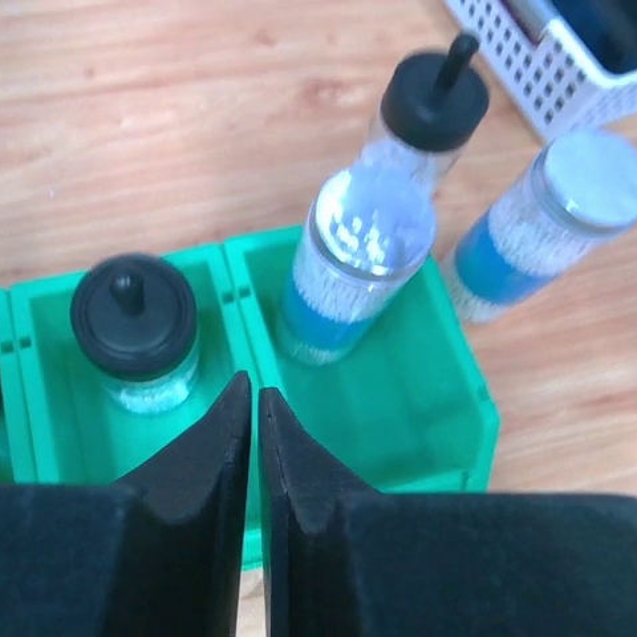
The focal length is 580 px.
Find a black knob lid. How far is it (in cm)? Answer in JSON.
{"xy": [434, 98], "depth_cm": 34.0}
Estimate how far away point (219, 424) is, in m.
0.11
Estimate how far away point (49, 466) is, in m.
0.28
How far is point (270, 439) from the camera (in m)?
0.11
